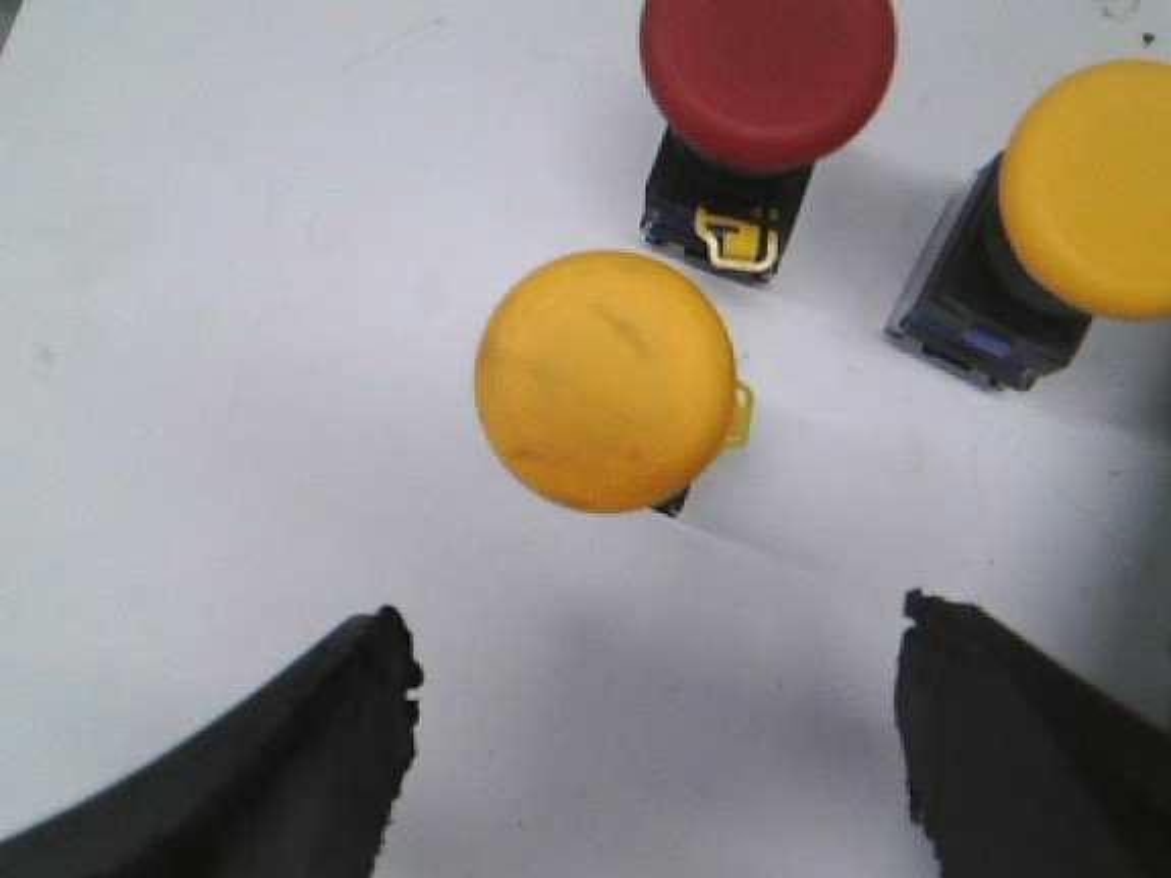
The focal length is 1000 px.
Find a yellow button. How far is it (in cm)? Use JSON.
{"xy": [1133, 172], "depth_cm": 14.5}
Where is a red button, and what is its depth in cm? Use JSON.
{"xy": [766, 82], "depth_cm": 14.7}
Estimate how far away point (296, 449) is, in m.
0.217
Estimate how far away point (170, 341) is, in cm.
21.9
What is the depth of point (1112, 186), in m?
0.145
